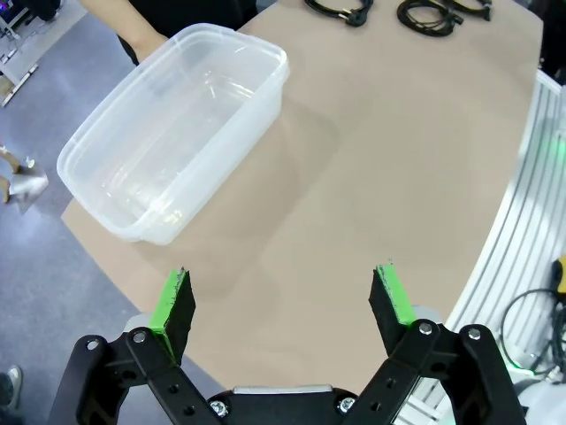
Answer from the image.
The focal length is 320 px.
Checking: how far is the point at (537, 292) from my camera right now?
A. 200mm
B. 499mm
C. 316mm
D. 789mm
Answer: B.
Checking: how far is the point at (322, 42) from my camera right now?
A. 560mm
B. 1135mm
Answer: A.
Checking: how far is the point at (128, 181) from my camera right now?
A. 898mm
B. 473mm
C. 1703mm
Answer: B.
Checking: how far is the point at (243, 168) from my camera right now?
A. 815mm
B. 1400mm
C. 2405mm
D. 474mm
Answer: D.
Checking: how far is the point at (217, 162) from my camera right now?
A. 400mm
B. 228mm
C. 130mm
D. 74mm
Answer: A.
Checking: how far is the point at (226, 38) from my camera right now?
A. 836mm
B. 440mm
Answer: B.
